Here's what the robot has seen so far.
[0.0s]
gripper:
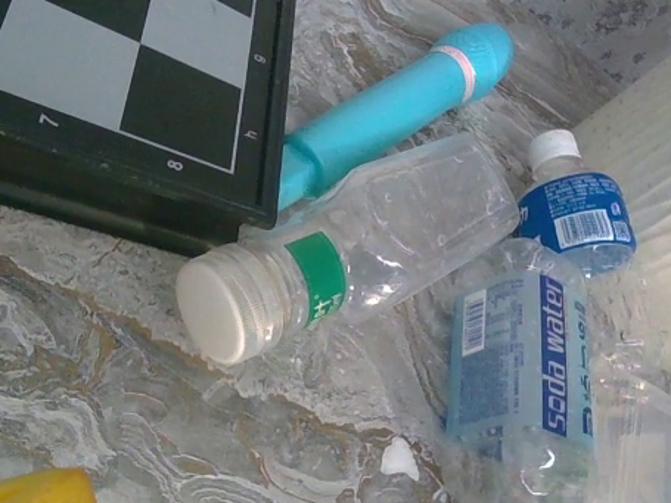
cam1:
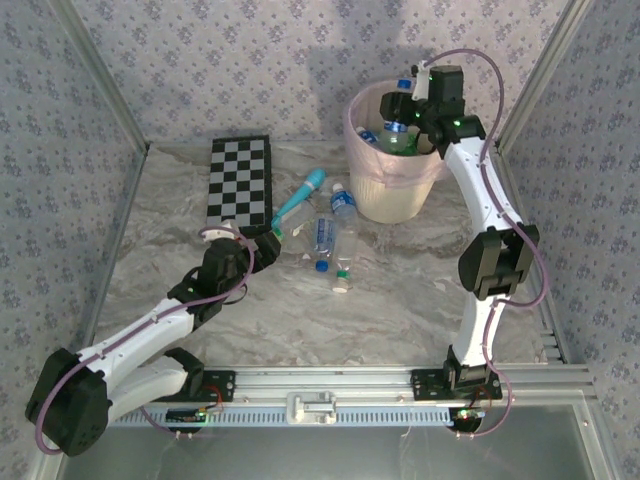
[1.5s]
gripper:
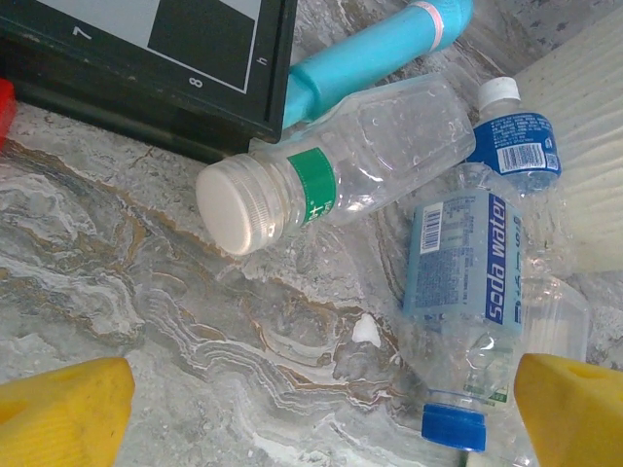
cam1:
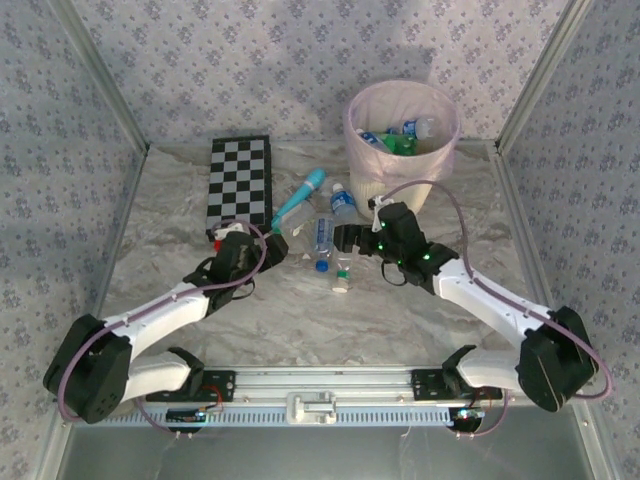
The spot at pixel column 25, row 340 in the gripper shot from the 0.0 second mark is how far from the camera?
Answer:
In camera coordinates, the spot at pixel column 25, row 340 in the gripper shot from the 0.0 second mark has a depth of 19.5 cm.
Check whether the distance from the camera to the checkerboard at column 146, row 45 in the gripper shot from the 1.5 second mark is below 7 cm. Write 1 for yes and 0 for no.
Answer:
0
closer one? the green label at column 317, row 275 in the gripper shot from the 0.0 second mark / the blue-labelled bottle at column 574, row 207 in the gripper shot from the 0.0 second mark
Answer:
Between the green label at column 317, row 275 in the gripper shot from the 0.0 second mark and the blue-labelled bottle at column 574, row 207 in the gripper shot from the 0.0 second mark, the lens is nearest to the green label.
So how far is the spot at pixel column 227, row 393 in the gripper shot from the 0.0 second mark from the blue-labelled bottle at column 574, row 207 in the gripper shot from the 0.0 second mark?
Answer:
The 3D distance between the spot at pixel column 227, row 393 in the gripper shot from the 0.0 second mark and the blue-labelled bottle at column 574, row 207 in the gripper shot from the 0.0 second mark comes to 21.9 cm.
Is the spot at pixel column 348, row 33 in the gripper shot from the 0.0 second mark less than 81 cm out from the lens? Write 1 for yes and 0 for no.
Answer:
1
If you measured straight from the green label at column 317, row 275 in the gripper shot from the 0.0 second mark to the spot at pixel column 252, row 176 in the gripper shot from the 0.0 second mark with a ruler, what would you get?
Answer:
Measured point to point, the green label at column 317, row 275 in the gripper shot from the 0.0 second mark and the spot at pixel column 252, row 176 in the gripper shot from the 0.0 second mark are 4.5 cm apart.
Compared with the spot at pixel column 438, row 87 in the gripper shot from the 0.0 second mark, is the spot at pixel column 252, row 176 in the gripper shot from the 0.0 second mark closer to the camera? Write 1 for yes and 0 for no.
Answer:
1
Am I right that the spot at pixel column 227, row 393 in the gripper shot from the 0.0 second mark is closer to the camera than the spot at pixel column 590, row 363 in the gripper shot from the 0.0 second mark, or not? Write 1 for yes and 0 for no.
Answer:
1
